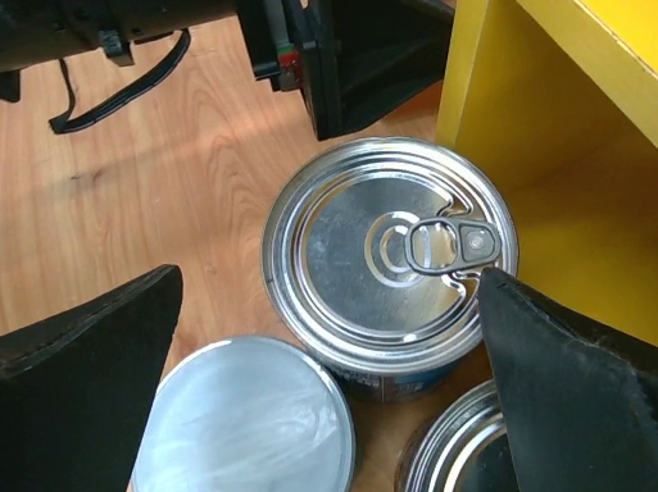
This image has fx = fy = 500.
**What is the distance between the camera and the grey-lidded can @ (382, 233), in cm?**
17.2 centimetres

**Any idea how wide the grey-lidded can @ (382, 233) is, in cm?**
8.3 centimetres

